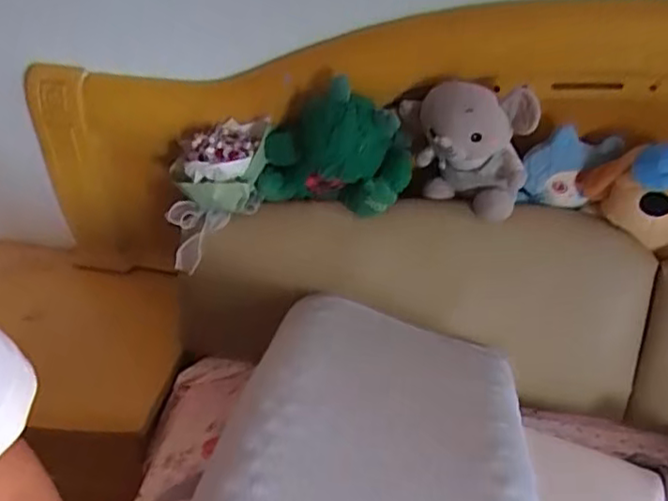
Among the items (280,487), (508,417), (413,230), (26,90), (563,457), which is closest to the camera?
(280,487)

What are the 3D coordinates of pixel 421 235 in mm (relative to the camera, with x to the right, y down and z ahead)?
(135, -24, 1001)

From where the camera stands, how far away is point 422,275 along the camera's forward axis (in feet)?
3.462

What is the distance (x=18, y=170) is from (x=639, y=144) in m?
1.077

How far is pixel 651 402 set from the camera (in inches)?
42.72

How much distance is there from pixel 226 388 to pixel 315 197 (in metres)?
0.365

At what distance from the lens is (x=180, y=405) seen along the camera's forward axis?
3.600 ft

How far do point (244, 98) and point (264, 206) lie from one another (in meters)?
0.185

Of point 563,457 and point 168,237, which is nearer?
point 563,457

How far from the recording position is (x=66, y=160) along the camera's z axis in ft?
3.871

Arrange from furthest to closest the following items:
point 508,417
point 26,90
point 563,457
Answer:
point 26,90 > point 563,457 > point 508,417

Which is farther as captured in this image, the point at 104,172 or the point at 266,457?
the point at 104,172

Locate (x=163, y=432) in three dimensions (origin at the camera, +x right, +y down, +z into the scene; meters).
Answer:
(-0.280, 0.300, 1.065)

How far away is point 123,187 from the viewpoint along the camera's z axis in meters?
1.178

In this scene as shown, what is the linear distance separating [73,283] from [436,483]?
3.043 feet

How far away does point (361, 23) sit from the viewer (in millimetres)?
1059

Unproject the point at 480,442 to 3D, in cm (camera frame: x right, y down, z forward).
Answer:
(17.0, 22.2, 75.2)

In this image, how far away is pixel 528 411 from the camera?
3.551 ft

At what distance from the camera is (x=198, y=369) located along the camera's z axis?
1.127 metres

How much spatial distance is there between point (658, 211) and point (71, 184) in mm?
1003

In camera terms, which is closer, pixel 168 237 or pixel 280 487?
pixel 280 487

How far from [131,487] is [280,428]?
0.565 m

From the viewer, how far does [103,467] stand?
1.109m
